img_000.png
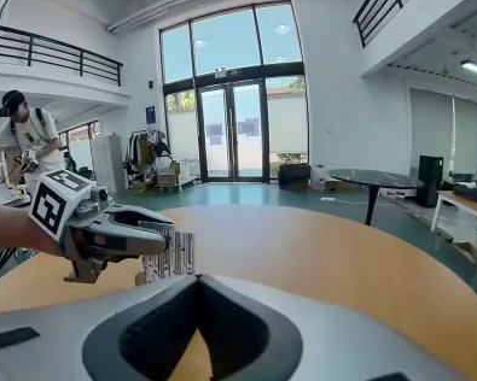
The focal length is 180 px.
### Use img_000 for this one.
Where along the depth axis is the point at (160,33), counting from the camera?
approx. 11.4ft

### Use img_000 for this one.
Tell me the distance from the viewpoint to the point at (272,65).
approx. 11.5ft

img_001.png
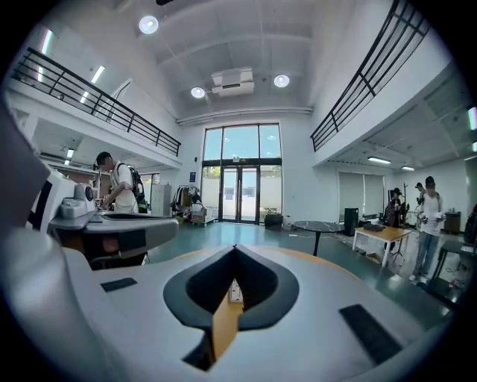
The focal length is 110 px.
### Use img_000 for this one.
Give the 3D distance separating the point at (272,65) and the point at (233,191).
approx. 9.2ft

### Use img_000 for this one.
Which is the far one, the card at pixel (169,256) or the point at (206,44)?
the point at (206,44)

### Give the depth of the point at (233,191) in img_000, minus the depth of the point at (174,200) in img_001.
-2.2ft

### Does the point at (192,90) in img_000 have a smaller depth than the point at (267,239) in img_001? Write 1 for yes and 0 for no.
0

